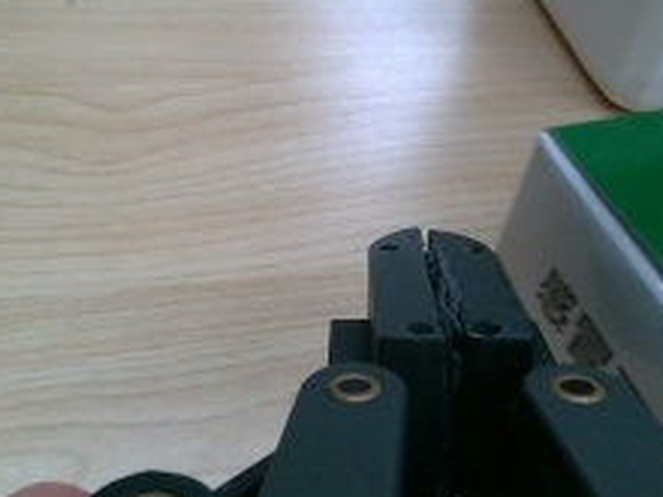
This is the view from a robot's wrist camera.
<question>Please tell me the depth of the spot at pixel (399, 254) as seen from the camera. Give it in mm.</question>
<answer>about 96 millimetres</answer>
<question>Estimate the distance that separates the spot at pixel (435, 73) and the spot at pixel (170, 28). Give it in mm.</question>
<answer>about 99 millimetres</answer>
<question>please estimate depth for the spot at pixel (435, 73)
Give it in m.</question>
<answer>about 0.238 metres</answer>
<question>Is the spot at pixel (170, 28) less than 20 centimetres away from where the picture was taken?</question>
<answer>no</answer>
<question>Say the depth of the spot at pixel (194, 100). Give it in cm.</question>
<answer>about 21.8 centimetres</answer>
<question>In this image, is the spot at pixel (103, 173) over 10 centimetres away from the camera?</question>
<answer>yes</answer>
